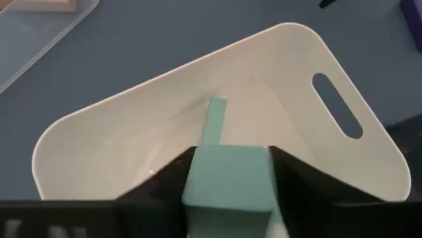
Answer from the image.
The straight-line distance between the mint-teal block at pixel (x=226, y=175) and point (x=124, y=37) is 20.4 centimeters.
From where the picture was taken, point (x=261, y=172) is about 7.6 centimeters away.
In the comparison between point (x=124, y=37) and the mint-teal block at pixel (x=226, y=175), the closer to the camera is the mint-teal block at pixel (x=226, y=175).
